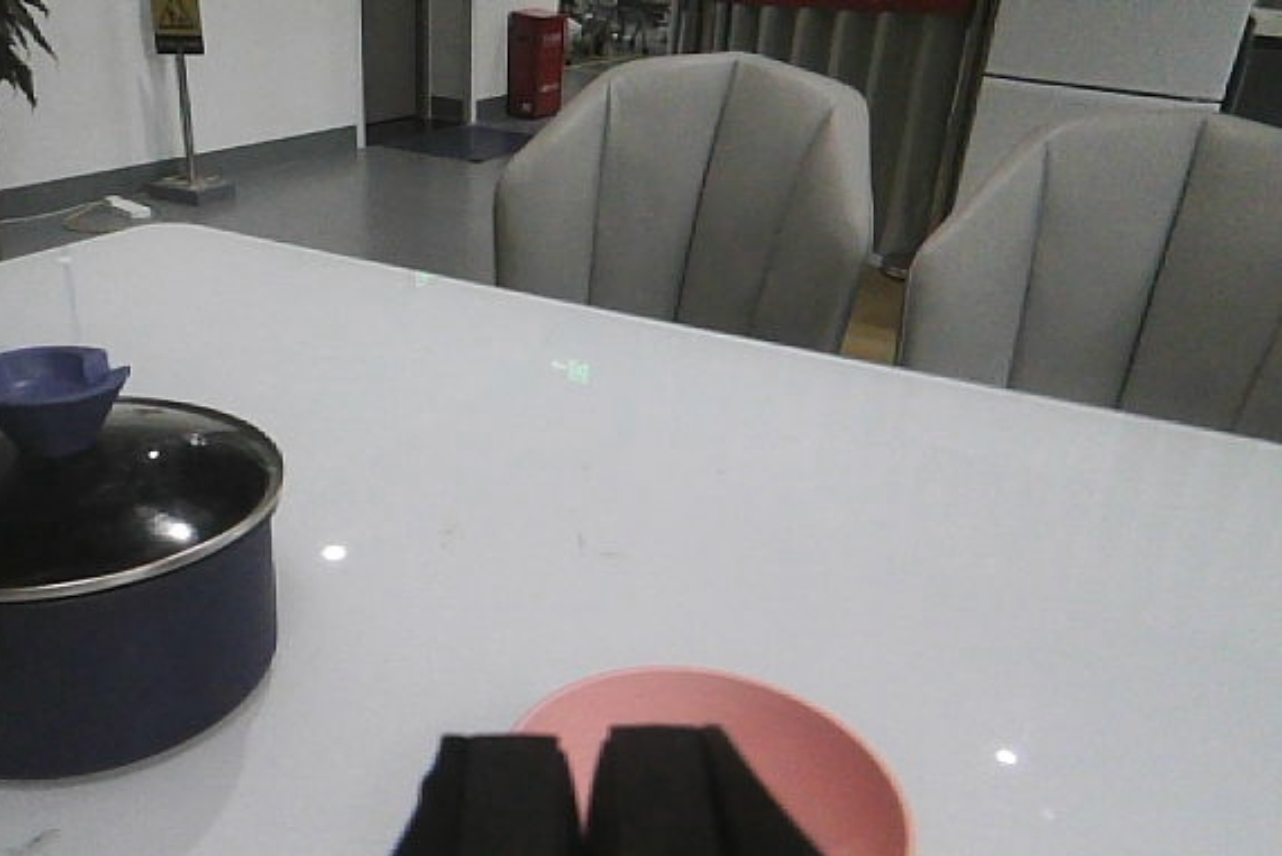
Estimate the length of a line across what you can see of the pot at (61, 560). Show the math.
Actual size ≈ 16.9 cm
Edge pixels: (63, 347), (63, 776)
Size in pixels = 776 − 347 = 429 px
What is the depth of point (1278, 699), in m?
0.52
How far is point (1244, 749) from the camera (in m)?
0.49
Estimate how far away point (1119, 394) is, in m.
1.23
